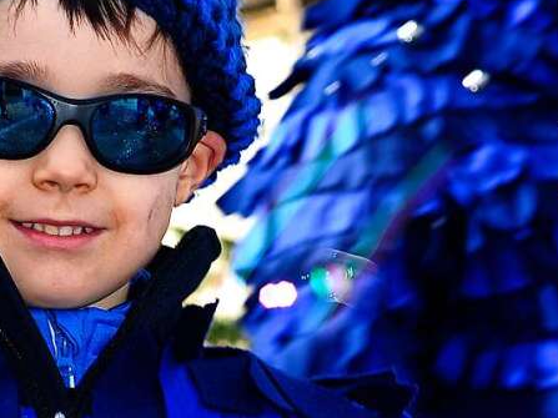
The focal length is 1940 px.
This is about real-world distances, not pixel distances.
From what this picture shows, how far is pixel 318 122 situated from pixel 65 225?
1130 millimetres

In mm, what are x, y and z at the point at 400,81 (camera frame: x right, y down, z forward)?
(191, -201, 3058)

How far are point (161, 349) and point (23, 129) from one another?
0.30 meters

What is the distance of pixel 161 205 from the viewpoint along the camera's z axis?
2.11m

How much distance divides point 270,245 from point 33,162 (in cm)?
107

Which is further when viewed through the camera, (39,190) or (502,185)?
(502,185)

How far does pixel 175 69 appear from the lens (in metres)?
2.17

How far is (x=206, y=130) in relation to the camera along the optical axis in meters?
2.28

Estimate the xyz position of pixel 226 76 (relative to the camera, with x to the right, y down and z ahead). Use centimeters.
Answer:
(-6, -15, 222)

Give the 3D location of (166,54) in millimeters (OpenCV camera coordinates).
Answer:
(-124, -171, 2147)

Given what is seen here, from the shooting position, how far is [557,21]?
10.4ft

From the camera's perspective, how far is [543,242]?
2994 millimetres

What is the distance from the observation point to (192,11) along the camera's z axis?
2148mm

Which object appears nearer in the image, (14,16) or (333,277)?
(14,16)

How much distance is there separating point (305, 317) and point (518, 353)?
33cm

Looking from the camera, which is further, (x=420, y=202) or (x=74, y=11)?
(x=420, y=202)

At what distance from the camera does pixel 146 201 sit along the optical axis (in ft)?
6.77

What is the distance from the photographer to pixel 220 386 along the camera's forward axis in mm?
2118

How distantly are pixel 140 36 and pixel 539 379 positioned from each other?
1069mm

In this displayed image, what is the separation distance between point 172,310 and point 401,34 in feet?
3.86

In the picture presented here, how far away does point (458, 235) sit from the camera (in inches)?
117
